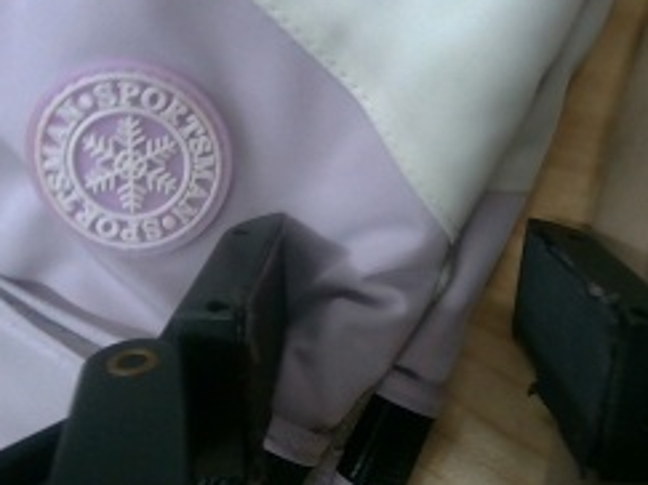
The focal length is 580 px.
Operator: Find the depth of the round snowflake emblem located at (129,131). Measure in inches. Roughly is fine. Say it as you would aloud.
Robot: four inches
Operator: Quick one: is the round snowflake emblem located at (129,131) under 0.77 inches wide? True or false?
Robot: false
